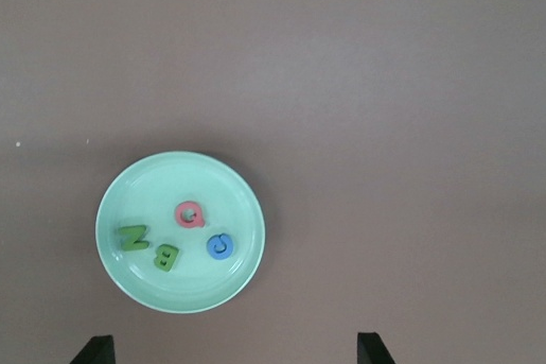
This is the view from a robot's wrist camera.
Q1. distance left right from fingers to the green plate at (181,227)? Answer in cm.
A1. 8.6 centimeters to the left

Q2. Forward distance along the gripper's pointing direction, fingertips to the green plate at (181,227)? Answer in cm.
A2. Approx. 34.0 centimeters

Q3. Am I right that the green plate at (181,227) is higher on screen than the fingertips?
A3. Yes

